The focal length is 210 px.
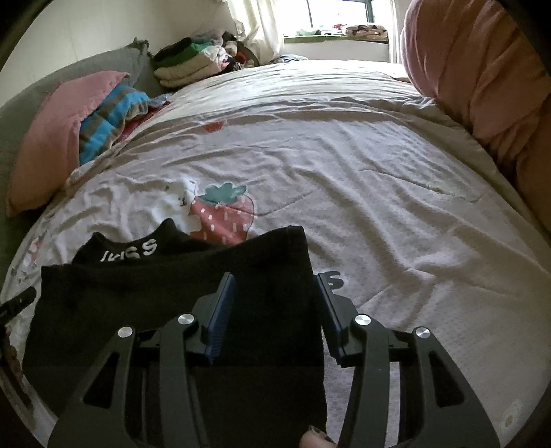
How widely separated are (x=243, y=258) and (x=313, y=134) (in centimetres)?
23.2

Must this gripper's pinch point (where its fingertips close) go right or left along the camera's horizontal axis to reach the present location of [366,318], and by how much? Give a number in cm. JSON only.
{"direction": "right", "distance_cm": 3.6}

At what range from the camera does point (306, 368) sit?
105 mm

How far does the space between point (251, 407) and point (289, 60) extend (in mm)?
2341

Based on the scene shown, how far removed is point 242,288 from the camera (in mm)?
146

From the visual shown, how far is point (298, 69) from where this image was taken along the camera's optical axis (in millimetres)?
834

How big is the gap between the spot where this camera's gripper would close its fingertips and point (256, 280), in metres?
0.023

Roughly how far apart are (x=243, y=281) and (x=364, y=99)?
429mm

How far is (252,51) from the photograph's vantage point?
1.630 metres

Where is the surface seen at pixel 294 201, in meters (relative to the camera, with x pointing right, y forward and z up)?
(0.022, 0.216, 0.026)

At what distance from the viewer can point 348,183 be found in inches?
8.54

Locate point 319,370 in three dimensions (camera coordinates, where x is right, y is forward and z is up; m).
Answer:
(0.028, 0.104, -0.087)

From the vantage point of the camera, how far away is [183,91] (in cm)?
102.0

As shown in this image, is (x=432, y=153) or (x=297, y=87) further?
(x=297, y=87)

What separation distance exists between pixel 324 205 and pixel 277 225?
0.168 feet

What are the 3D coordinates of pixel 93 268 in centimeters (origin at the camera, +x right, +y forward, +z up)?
(-21.9, 18.5, -5.0)

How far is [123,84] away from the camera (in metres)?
0.580

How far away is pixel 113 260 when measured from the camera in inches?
7.80

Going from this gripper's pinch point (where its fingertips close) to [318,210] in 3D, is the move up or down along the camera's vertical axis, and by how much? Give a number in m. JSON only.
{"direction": "up", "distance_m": 0.053}

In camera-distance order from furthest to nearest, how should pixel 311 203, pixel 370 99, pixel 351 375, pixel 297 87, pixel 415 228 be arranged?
pixel 297 87, pixel 370 99, pixel 311 203, pixel 415 228, pixel 351 375

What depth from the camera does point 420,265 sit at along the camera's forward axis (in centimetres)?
14.0

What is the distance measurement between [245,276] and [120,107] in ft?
2.626

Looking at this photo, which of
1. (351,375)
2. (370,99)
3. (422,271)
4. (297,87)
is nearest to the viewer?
(351,375)

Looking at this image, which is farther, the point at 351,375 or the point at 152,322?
the point at 152,322

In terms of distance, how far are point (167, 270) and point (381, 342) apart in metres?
0.173

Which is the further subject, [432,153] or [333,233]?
[432,153]

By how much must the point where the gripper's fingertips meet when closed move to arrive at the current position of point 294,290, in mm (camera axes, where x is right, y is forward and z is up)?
(13, 5, -5)
